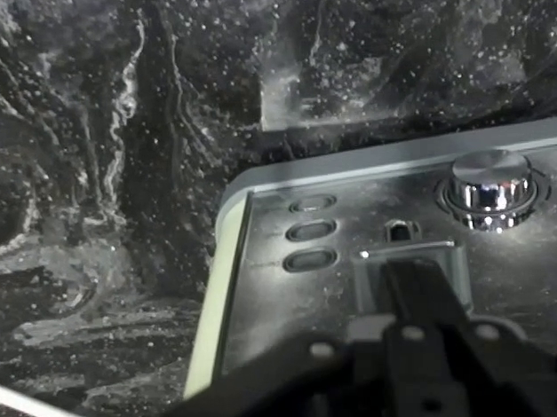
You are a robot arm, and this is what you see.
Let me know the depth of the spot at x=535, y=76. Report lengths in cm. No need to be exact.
The camera sees the spot at x=535, y=76 at a depth of 26 cm.
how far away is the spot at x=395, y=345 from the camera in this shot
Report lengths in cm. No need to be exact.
Measured from the camera, the spot at x=395, y=345 is 12 cm away.
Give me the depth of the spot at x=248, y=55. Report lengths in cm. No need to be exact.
The spot at x=248, y=55 lies at roughly 26 cm from the camera.
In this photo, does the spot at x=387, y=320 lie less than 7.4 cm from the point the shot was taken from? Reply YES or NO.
NO.
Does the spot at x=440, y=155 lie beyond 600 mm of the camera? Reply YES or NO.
NO.
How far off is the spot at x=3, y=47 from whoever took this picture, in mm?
The spot at x=3, y=47 lies at roughly 264 mm from the camera.
